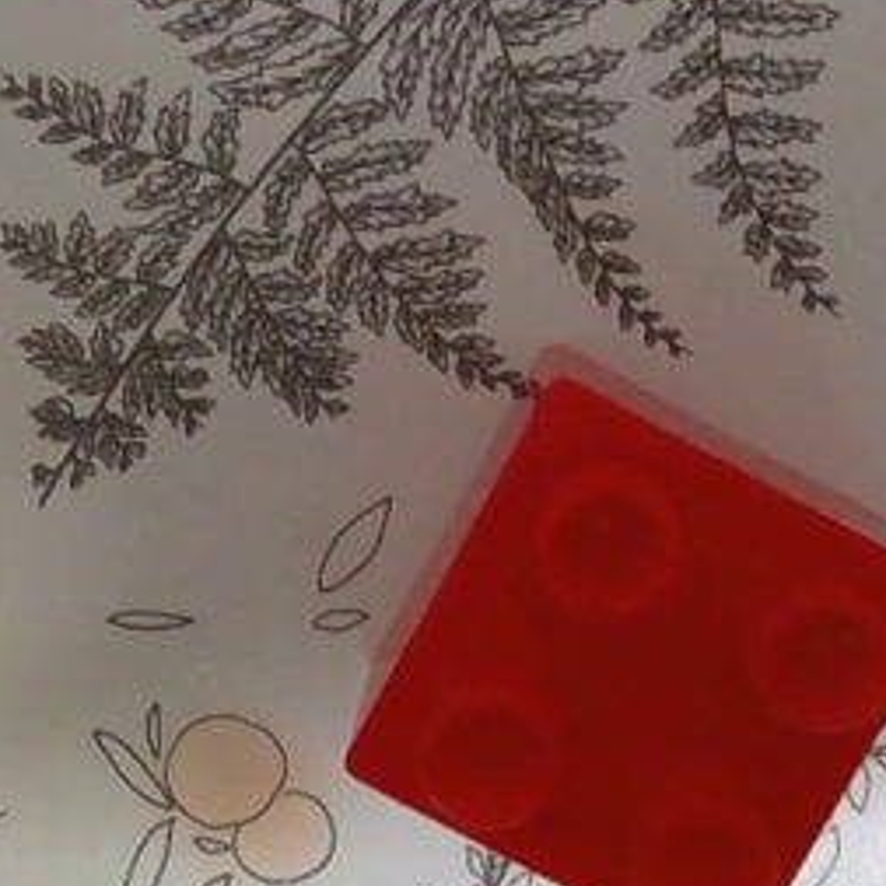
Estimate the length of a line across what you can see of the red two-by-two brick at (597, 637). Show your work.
Real size ≈ 3.1 cm
Endpoints: (446, 556), (857, 776)
Apparent size = √((857 - 446)² + (776 - 556)²) = 466 px
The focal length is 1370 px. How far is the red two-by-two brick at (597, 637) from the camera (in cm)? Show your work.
Depth = focal length · real size / apparent size = 1370 · 3.1 / 466 = 9.1 cm
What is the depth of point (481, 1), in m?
0.11
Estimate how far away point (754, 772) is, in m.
0.09
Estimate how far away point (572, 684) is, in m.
0.09
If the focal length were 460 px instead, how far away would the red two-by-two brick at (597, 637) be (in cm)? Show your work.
Depth = focal length · real size / apparent size = 460 · 3.1 / 466 = 3.1 cm
